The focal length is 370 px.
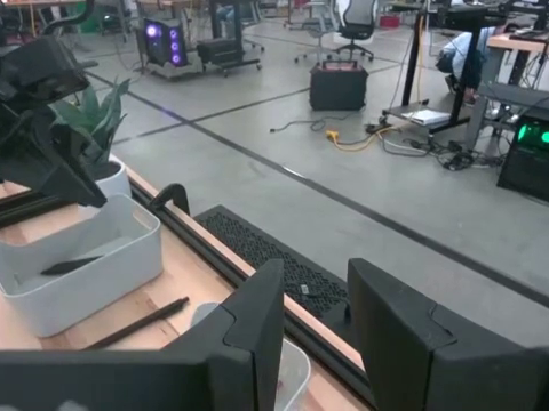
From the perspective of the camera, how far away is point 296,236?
2000mm

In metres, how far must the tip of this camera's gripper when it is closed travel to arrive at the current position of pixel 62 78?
0.316

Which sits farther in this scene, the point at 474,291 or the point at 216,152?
the point at 216,152

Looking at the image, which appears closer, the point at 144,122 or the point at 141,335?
the point at 141,335

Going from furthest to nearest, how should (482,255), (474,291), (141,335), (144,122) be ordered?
(144,122), (482,255), (474,291), (141,335)

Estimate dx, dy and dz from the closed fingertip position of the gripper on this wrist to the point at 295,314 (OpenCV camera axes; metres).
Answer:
(0.014, 0.116, 0.351)

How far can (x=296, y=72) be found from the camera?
4952mm

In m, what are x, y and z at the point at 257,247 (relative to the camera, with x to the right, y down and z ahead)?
(-0.045, 0.113, 1.014)

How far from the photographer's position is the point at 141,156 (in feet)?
9.479

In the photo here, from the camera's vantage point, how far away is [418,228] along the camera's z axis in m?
2.042

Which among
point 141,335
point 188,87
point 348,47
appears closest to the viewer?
point 141,335

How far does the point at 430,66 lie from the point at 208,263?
4481 mm

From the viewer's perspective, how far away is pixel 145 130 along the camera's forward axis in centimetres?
333.5

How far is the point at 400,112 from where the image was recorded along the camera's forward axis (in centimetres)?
325.2

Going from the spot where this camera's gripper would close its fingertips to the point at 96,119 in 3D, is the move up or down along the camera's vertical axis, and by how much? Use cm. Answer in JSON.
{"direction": "up", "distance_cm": 15.6}

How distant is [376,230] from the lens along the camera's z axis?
6.682ft

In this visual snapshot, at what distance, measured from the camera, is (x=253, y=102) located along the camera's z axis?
395.1 cm

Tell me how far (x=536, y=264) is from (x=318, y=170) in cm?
140.1

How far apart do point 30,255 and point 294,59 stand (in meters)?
5.366

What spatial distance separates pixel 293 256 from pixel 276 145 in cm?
212.3

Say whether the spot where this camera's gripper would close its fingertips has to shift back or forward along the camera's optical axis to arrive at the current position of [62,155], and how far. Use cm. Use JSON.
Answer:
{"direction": "forward", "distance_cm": 23.5}

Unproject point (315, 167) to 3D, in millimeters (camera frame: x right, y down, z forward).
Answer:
(294, -277, 2693)

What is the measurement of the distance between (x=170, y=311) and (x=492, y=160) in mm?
2800

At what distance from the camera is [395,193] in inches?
93.22

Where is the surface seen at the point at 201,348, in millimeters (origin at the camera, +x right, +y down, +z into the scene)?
(-11, 23, 59)

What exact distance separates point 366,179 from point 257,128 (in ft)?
4.024

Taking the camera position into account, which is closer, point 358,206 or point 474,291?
point 474,291
